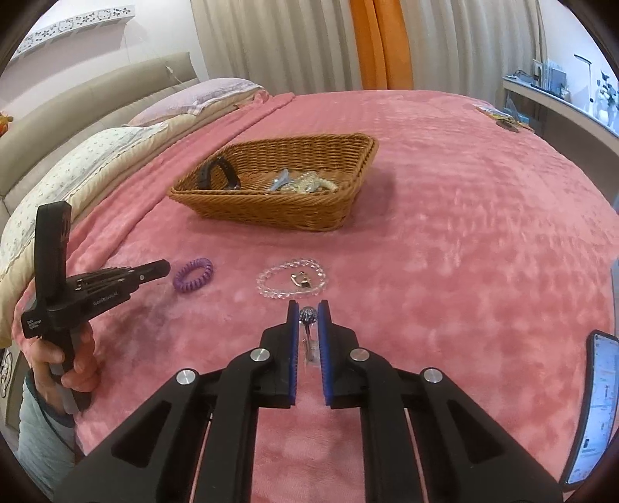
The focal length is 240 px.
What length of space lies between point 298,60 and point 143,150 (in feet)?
5.276

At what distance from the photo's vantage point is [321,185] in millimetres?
305

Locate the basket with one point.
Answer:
(270, 209)

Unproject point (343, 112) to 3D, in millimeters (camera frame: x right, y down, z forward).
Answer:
(117, -470, 699)

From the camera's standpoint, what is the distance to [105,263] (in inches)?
12.35

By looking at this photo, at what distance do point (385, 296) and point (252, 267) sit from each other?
0.137 m

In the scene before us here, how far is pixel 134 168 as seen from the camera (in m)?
0.552

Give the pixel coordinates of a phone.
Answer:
[596, 406]

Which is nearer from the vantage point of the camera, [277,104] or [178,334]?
[178,334]

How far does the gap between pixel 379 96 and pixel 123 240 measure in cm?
111.3

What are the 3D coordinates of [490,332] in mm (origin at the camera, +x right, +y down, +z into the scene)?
(146, 65, 142)

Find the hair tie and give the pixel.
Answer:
(193, 274)

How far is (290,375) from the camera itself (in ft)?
0.237

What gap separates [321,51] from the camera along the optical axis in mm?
1392

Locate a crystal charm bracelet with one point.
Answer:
(301, 280)

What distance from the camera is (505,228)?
21.5 centimetres

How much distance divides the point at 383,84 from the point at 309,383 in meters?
2.037

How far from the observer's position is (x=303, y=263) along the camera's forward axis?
237mm

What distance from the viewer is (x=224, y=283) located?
23.7 centimetres

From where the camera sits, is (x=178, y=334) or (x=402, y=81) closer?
(x=178, y=334)

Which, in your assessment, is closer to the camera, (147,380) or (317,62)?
(147,380)
